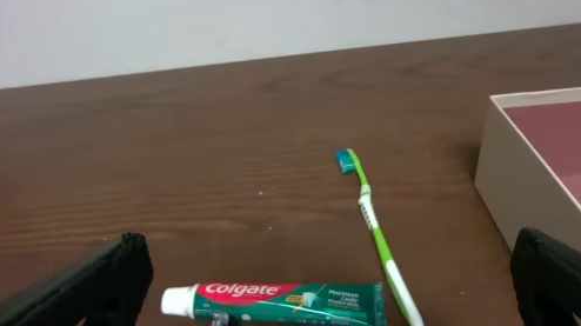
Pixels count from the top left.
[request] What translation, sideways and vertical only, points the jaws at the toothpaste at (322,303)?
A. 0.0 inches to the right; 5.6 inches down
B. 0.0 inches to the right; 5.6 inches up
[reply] A
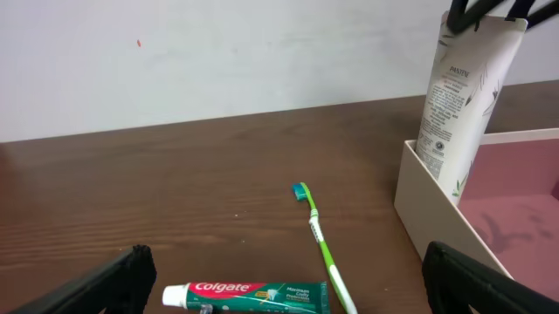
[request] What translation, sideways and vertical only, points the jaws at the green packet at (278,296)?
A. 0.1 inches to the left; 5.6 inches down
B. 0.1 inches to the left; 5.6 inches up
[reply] A
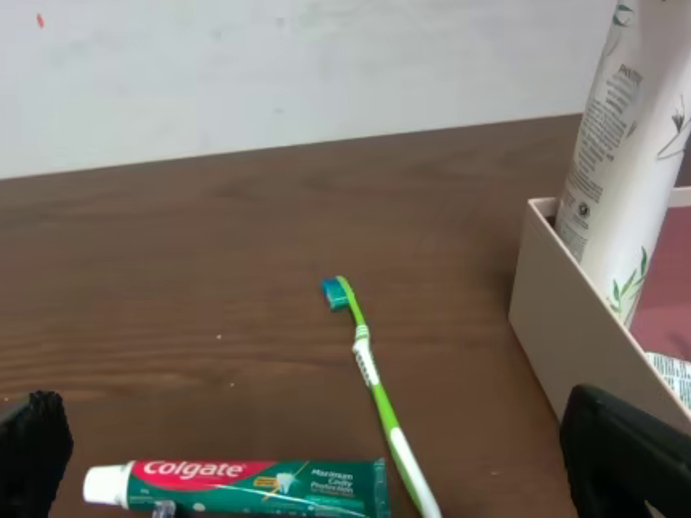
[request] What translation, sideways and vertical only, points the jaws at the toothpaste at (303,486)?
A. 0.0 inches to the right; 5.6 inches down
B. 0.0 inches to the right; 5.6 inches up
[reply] A
